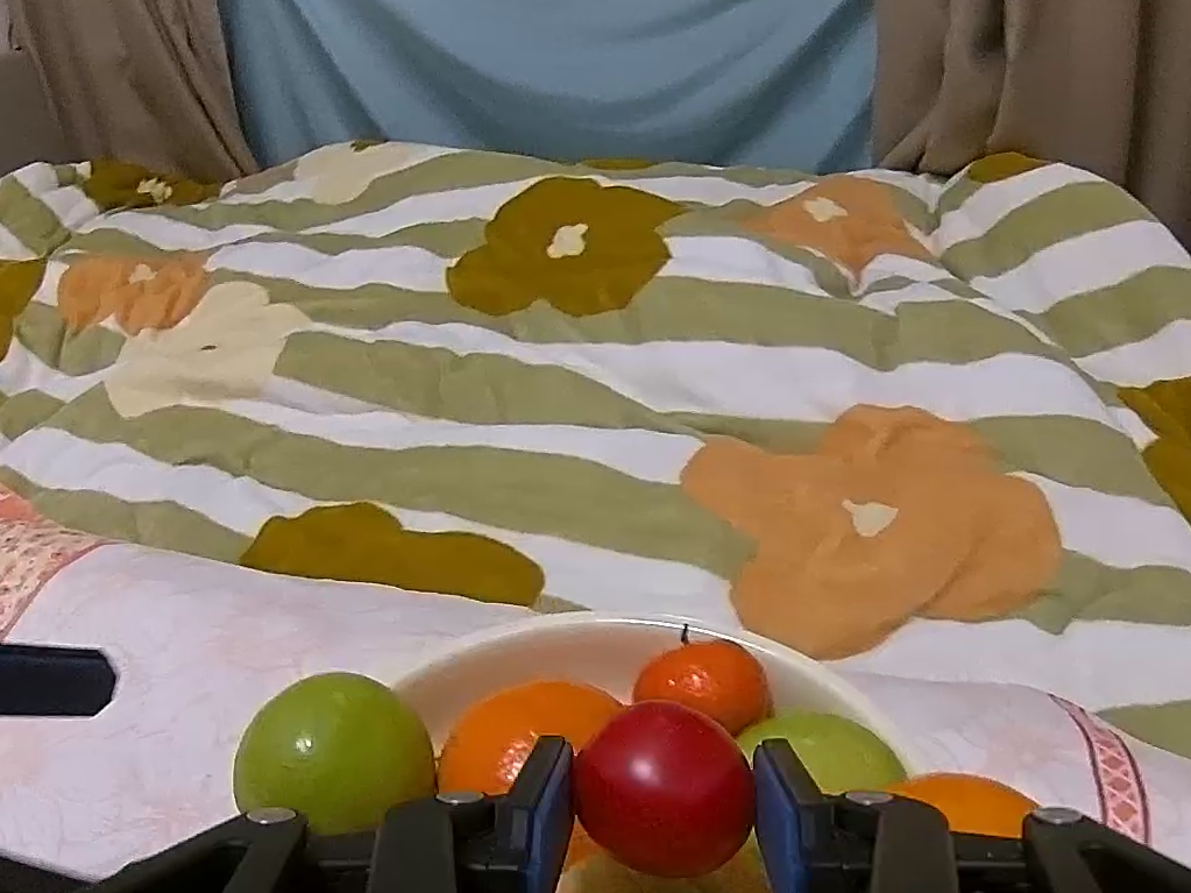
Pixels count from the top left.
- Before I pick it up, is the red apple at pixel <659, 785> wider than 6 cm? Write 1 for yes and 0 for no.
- 0
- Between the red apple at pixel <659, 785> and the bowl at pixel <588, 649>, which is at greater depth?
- Ranking the red apple at pixel <659, 785> and the bowl at pixel <588, 649> by depth, the farther comes out as the bowl.
